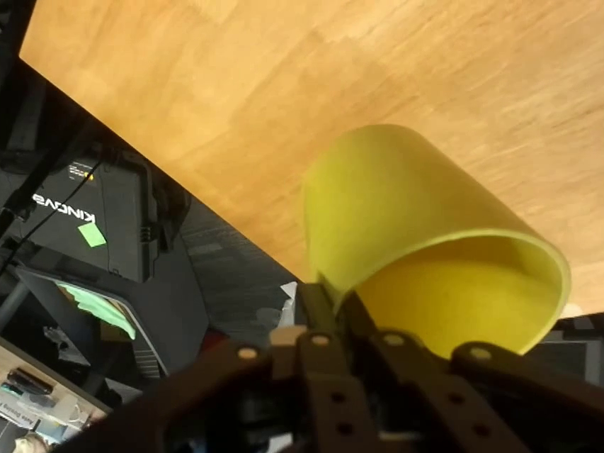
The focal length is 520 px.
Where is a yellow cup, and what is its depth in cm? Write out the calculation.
Position in the image: (458, 278)
Edge pixels: (312, 167), (530, 347)
Size in the image = √((530 − 312)² + (347 − 167)²) = 283 px
Physical size ≈ 10.0 cm
Depth = focal length × physical size / size in the image = 520 × 10.0 / 283 = 18.4 cm
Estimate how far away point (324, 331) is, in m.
0.132
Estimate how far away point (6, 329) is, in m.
2.281
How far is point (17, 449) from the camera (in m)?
3.177
